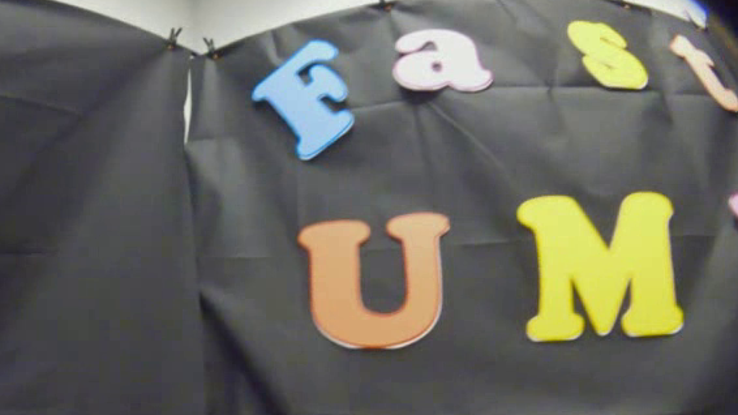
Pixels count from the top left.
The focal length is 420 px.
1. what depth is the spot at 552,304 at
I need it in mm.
782mm.
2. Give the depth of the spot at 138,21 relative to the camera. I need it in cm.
112.1cm.
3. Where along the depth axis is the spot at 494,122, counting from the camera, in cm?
92.4cm.
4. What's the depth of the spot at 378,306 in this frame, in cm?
89.0cm.
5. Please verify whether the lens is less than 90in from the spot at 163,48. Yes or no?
Yes.
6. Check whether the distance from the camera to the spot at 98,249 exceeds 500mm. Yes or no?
Yes.
